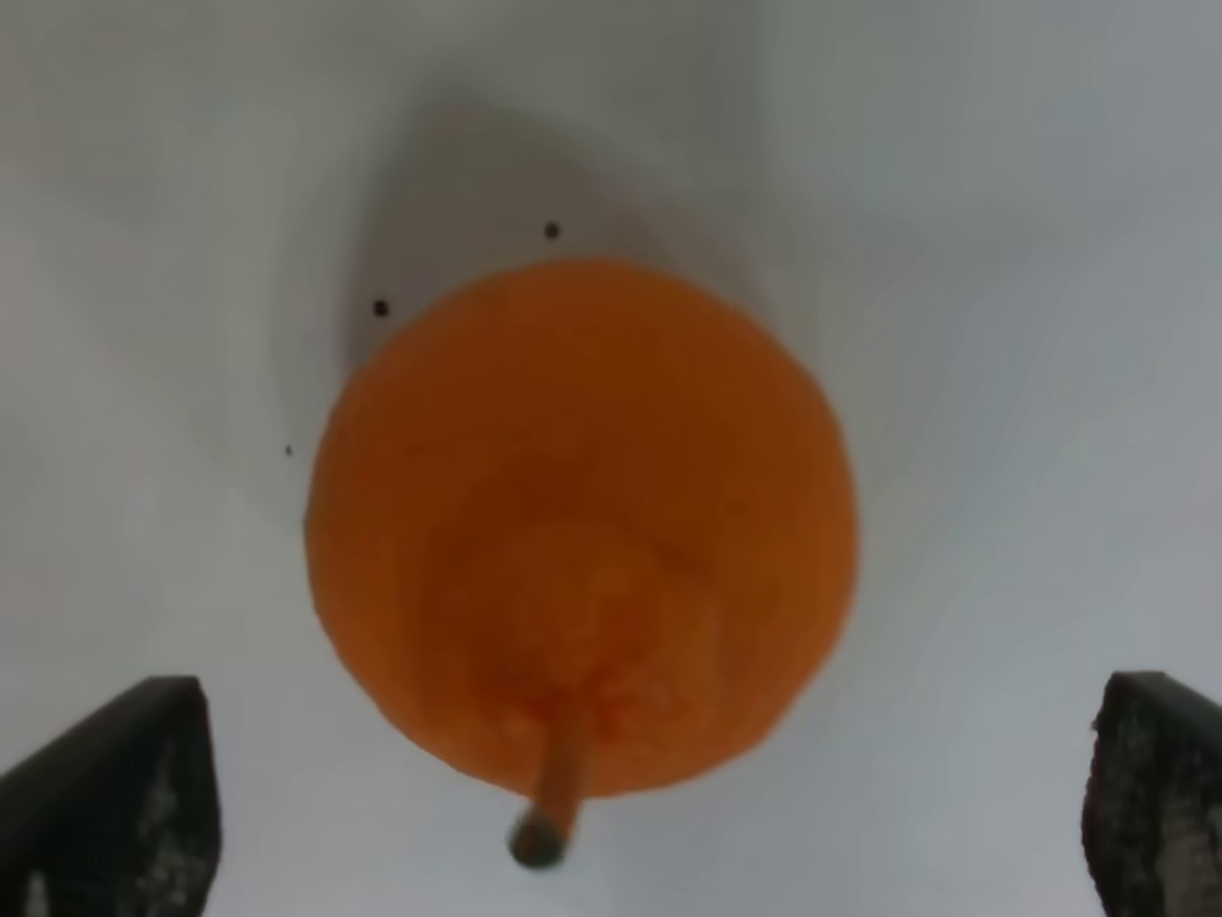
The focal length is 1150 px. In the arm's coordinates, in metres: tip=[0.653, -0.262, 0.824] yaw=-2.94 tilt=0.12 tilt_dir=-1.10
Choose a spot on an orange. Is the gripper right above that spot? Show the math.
Orange: at (583, 526)
Going straight down, the gripper lands at: (650, 683)
Gap right in the picture ≈ -0.008 m
Gap up in the picture ≈ 0.016 m
Picture right, in the arm's axes = (cos(yaw), sin(yaw)) = (cos(-2.94), sin(-2.94)) = (-0.980, -0.200)
Picture up, in the arm's axes = (-sin(yaw), cos(yaw)) = (0.200, -0.980)
Move = gap right * picture right + gap up * picture up = -0.008 * (-0.980, -0.200) + 0.016 * (0.200, -0.980) = (0.011, -0.014) m
New position = tip + move = (0.653, -0.262) + (0.011, -0.014) = (0.664, -0.276) m
Length of the move = sqrt(0.011^2 + (-0.014)^2) = 0.018 m
Lined up (within 0.02 m)? 0.018 < 0.02, so yes
